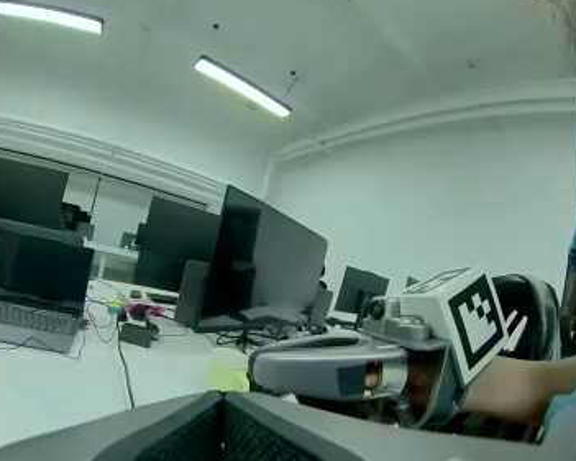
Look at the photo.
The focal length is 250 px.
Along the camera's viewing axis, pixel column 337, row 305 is 5.5 ft out.
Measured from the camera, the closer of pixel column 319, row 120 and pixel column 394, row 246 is pixel column 394, row 246.
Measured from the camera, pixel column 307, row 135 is 12.4 ft away.
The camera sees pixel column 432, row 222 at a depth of 7.5 ft.
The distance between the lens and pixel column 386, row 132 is 8.9 ft.
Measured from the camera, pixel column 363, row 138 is 9.9 ft away.
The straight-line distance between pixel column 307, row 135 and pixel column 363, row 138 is 3.3 ft.
